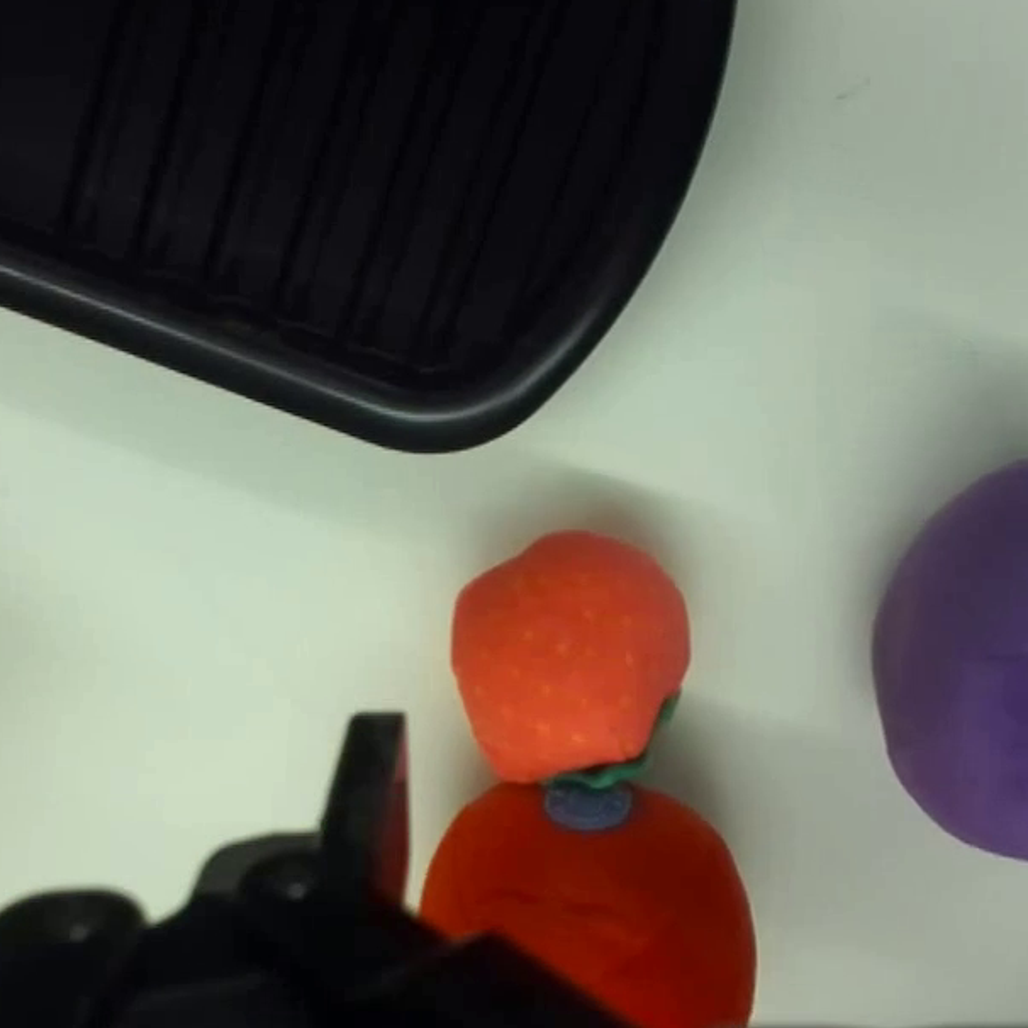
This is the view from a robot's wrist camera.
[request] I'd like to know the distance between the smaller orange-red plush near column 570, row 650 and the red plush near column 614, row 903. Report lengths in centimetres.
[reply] About 5.4 centimetres.
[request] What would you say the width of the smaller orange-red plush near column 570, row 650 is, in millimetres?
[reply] About 55 millimetres.
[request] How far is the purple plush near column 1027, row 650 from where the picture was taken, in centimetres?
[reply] About 22.1 centimetres.
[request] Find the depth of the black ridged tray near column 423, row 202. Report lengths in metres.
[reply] About 0.288 metres.
